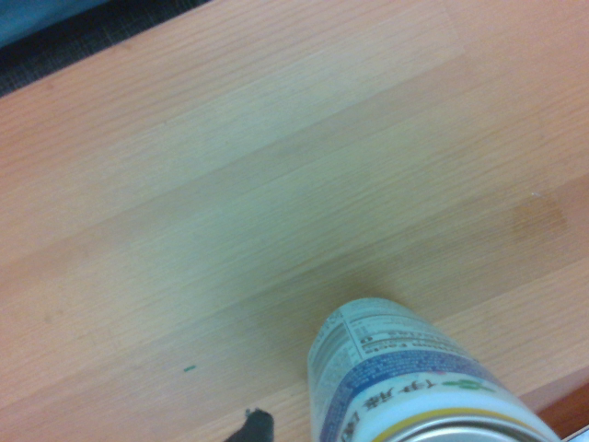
What depth does the camera see the point at (258, 357) at?
=> 23.0 centimeters
Estimate depth: the point at (79, 335).
=> 23.0 centimeters
Not the pixel distance, the real one: how far is the point at (289, 97) from the point at (425, 41)?
=> 6.0 centimeters
Depth reading at the point at (290, 329)?
=> 23.0 centimeters
does the camera sit more than 56 centimeters from the point at (425, 41)
(Y/N)
=> N
